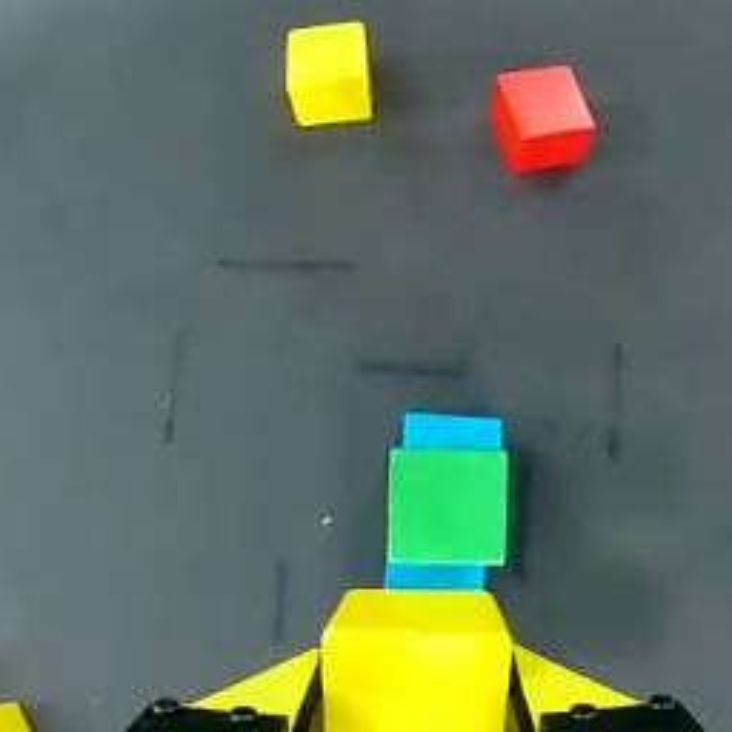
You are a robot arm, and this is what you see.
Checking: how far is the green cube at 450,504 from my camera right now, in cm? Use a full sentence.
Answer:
From the lens, the green cube at 450,504 is about 15.2 cm away.
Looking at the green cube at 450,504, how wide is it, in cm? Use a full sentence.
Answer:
Edge to edge, the green cube at 450,504 spans 3.0 cm.
